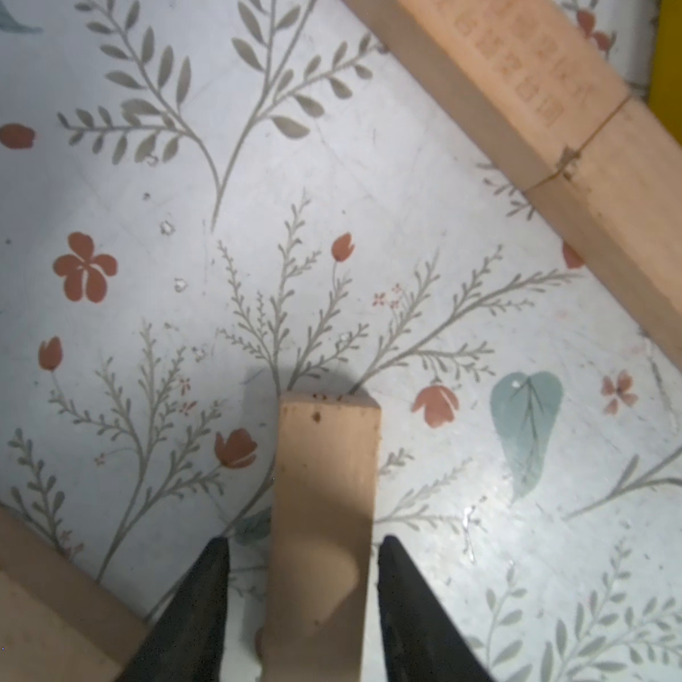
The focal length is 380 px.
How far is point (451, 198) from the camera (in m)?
0.099
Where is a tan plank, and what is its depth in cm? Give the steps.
Location: (328, 427)
Edges: (271, 536), (370, 543)
Apparent size = √((370 - 271)² + (543 - 536)²) = 99 px
Actual size ≈ 2.2 cm
Distance from the camera = focal length × actual size / apparent size = 380 × 2.2 / 99 = 8.4 cm
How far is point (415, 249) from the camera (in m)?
0.100
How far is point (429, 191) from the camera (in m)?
0.099
